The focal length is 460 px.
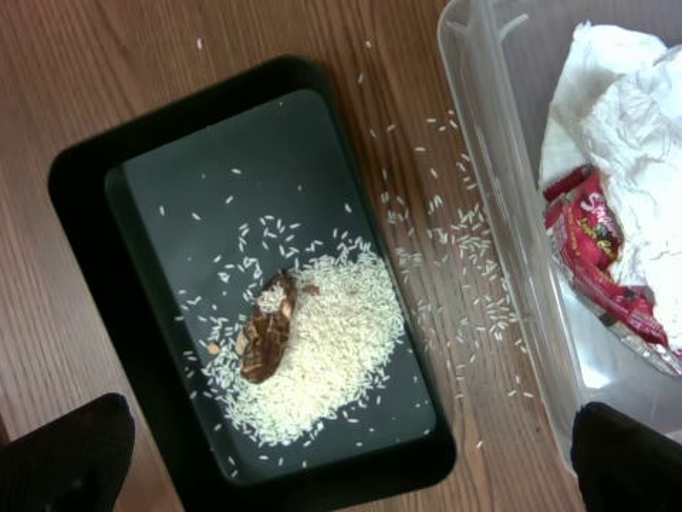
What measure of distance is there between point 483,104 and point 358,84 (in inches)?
3.11

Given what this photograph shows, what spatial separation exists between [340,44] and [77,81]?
18.1 cm

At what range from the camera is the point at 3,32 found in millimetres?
320

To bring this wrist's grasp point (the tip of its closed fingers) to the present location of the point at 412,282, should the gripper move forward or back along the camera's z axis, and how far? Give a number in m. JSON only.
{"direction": "forward", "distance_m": 0.211}

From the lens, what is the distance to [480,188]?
0.291 m

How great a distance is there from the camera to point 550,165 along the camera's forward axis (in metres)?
0.263

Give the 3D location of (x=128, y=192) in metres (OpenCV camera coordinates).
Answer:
(-0.146, -0.043, 0.321)

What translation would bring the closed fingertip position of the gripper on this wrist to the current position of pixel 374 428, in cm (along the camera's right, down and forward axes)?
(2.1, 8.8, 22.9)

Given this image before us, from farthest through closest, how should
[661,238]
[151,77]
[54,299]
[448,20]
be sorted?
[54,299] → [151,77] → [448,20] → [661,238]

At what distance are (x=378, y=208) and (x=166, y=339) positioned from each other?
0.581 ft

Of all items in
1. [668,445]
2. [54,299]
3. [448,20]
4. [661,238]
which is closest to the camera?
[668,445]

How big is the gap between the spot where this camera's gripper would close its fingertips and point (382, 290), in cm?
21.3

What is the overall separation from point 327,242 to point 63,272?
19.7cm

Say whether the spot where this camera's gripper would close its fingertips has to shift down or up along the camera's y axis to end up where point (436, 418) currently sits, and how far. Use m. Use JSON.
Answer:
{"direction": "down", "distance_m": 0.079}

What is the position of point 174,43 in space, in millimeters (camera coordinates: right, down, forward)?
(-109, -139, 304)

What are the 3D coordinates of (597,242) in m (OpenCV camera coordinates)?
(0.151, -0.008, 0.266)

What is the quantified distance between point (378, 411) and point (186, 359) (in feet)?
0.466

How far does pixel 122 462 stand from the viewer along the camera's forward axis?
0.310 ft

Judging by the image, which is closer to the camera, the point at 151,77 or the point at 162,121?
the point at 162,121

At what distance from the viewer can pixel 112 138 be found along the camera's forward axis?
28.7 centimetres

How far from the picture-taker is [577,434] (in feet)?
0.305

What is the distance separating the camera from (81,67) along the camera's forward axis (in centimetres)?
31.6

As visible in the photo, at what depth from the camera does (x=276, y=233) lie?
1.021 feet

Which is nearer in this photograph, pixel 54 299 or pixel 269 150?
pixel 269 150

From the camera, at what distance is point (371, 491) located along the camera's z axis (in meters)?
0.302

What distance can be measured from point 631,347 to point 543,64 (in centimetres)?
17.2

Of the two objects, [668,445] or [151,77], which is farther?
[151,77]
